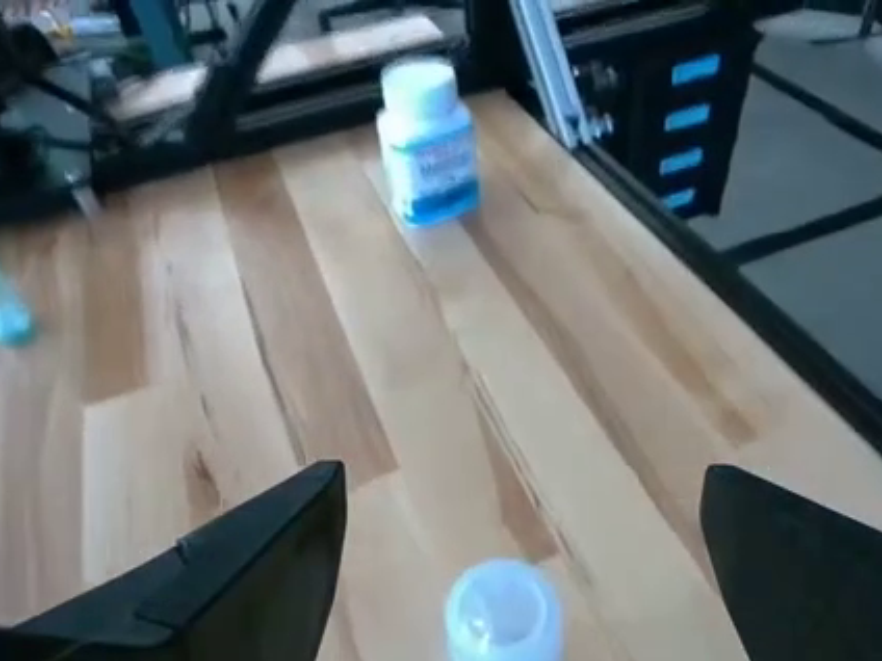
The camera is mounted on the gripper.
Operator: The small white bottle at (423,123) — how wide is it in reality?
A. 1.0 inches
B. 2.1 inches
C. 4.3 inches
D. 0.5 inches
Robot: B.
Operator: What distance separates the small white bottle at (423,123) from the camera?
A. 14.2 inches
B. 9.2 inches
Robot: A.
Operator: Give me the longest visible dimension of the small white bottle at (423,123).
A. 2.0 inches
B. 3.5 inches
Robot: B.
